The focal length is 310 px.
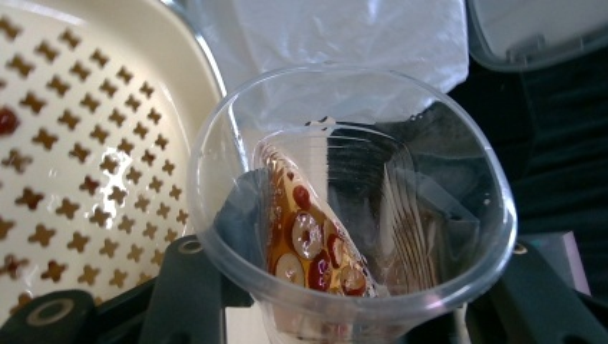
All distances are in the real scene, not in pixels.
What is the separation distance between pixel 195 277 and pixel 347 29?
17.0 cm

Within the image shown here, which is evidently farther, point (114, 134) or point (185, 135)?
point (185, 135)

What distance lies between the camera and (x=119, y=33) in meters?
0.136

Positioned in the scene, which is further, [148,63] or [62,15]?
[148,63]

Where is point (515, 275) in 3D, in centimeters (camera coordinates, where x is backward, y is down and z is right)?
(-6.1, 2.1, 4.2)

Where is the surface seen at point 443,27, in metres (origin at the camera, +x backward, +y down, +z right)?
(-0.180, -0.084, 0.082)

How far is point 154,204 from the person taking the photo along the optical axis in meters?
0.143

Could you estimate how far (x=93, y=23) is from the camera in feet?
0.426

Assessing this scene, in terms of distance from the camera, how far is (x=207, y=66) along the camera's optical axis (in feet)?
0.503

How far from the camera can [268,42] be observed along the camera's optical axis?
0.659 feet

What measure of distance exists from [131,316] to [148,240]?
0.079 metres

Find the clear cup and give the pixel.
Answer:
(352, 215)

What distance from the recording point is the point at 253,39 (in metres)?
0.201

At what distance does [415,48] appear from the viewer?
0.634 ft

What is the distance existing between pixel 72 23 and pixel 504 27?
1.122 ft

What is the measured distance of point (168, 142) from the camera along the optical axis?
0.153 m

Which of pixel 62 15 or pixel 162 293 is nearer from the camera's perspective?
pixel 162 293
